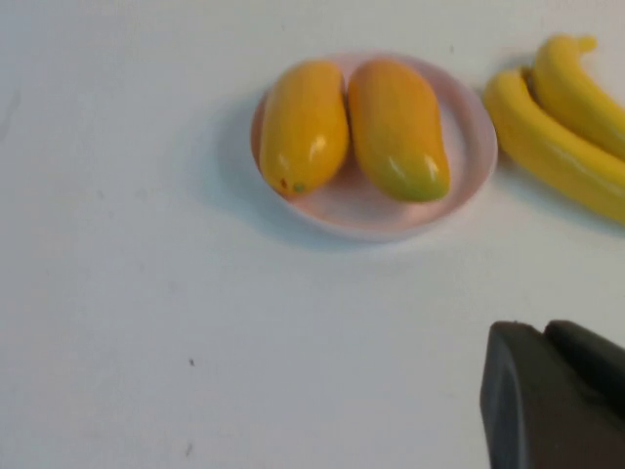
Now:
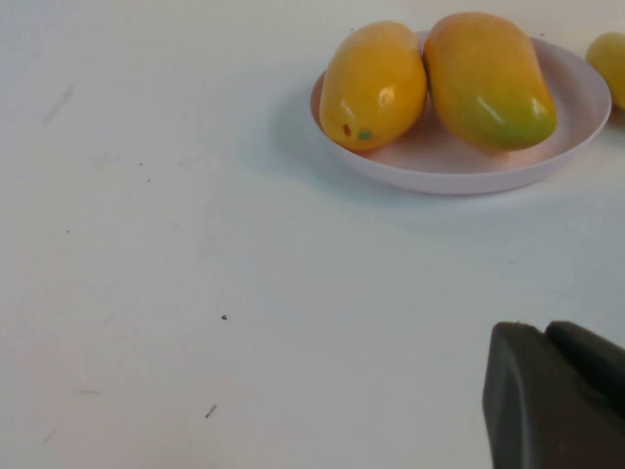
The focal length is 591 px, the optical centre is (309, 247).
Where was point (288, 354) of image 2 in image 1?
[241, 386]
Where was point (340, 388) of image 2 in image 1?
[281, 415]
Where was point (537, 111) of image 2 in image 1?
[434, 176]
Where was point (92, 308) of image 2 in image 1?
[77, 347]
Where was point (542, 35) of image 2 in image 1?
[451, 51]
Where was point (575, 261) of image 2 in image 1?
[456, 299]
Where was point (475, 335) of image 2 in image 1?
[380, 367]
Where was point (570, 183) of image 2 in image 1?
[460, 222]
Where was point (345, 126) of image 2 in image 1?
[282, 180]
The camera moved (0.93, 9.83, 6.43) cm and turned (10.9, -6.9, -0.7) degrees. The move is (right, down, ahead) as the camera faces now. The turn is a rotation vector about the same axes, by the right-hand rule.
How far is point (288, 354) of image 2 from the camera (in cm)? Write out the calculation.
Match in image 1: (241, 386)
Lens distortion: small
Corrected for the turn = (241, 386) rotated by (-10.9, 6.9, 0.7) degrees = (308, 510)
Parallax in y = 510 - 354 = 156 px
Pixels from centre = 510 - 247 = 263 px
Depth = (focal length · move down - pixels from centre · move ahead) / parallax = (591 · 9.83 - 263 · 6.43) / 156 = (5809.53 - 1691.09) / 156 = 4118.44 / 156 = 26.4 cm
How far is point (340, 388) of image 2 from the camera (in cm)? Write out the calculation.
Match in image 1: (281, 415)
Lens distortion: small
Corrected for the turn = (281, 415) rotated by (-10.9, 6.9, 0.7) degrees = (350, 546)
Parallax in y = 546 - 388 = 158 px
Pixels from centre = 546 - 247 = 299 px
Depth = (focal length · move down - pixels from centre · move ahead) / parallax = (591 · 9.83 - 299 · 6.43) / 158 = (5809.53 - 1922.57) / 158 = 3886.96 / 158 = 24.6 cm
